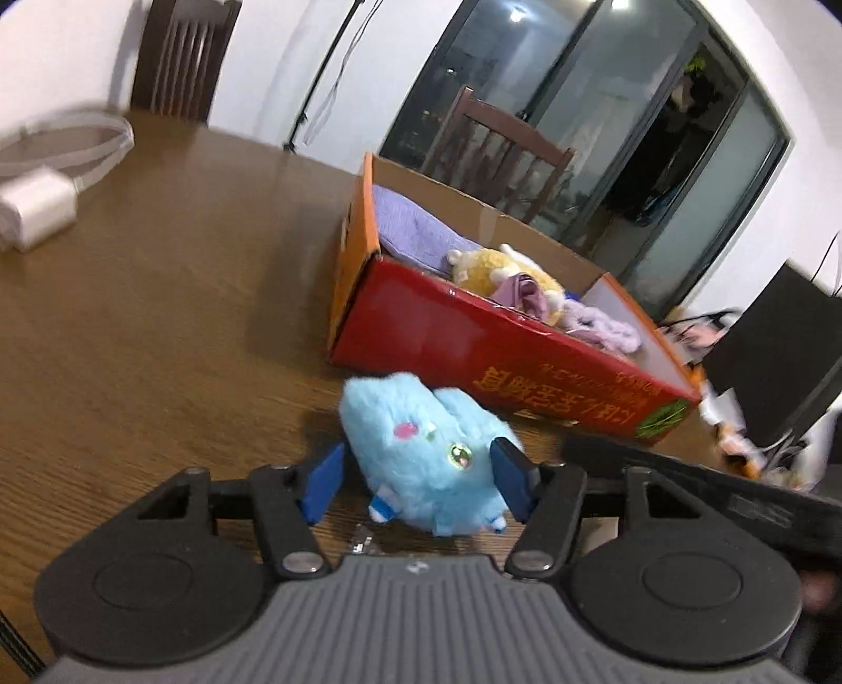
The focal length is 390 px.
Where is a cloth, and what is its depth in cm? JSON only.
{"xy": [519, 293], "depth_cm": 28.5}
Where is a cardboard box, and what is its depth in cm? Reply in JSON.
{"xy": [396, 317], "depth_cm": 19.4}
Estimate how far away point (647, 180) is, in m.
2.276
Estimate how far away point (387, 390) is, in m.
0.161
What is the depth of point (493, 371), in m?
0.229
